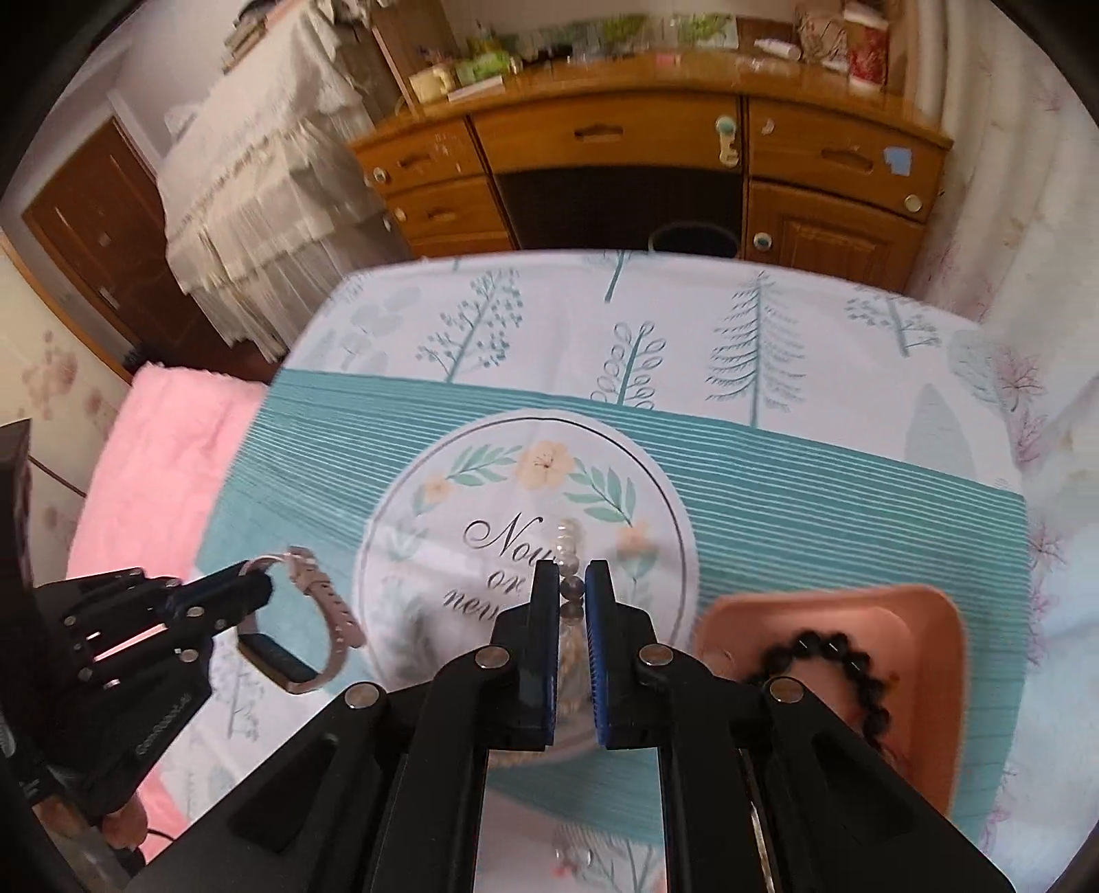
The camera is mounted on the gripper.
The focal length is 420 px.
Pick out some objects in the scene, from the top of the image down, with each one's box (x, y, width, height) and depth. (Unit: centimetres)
brown wooden door: [745, 182, 178, 110], 56.9 cm
black bead bracelet: [743, 630, 148, 122], 14.8 cm

